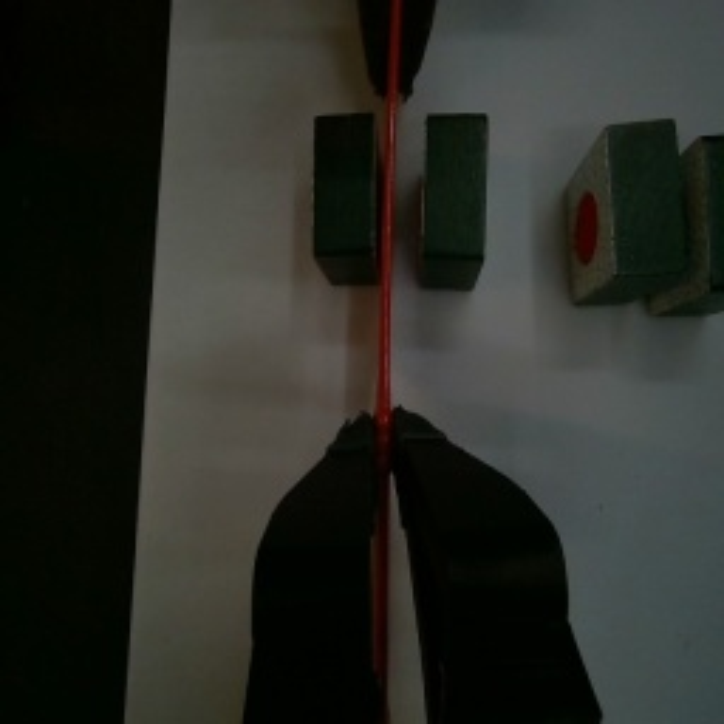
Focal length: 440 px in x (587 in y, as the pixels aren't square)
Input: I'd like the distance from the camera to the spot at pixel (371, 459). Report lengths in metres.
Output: ~0.102 metres
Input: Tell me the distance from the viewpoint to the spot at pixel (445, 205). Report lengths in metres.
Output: ~0.136 metres
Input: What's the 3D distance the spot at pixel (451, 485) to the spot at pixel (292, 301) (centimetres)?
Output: ~10.6 centimetres
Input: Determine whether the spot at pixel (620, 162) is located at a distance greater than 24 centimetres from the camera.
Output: no
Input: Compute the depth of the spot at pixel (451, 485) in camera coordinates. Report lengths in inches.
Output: ~3.4 inches
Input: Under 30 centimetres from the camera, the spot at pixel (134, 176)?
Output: yes
